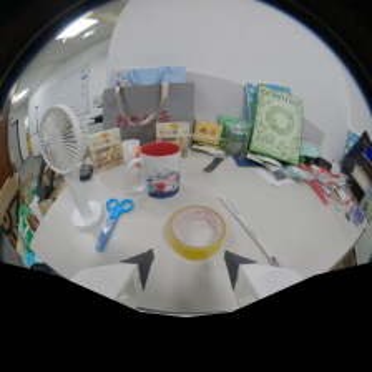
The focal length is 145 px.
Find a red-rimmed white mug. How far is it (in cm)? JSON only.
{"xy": [158, 168], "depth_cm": 25.6}
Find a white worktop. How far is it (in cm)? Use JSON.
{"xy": [274, 211], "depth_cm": 27.3}
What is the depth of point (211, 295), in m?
0.15
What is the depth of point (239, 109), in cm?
51.1
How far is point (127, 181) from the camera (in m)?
0.27
